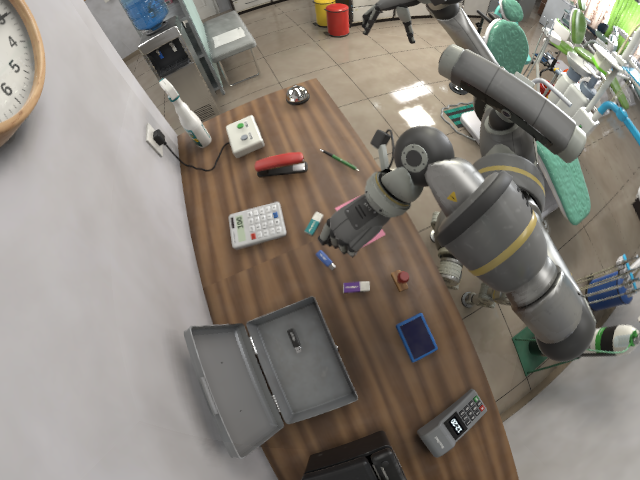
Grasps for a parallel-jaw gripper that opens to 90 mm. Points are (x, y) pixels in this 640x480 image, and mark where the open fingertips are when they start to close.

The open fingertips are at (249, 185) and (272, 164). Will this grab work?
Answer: No

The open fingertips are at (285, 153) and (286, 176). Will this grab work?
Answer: Yes

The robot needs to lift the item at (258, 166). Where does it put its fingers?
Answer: [[277, 154], [277, 177]]

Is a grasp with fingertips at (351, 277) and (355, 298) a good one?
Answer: Yes

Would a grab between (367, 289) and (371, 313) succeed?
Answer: No

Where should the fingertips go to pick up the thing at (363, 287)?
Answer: [[355, 277], [357, 297]]

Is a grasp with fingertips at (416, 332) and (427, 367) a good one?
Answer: No

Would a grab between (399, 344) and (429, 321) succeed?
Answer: Yes

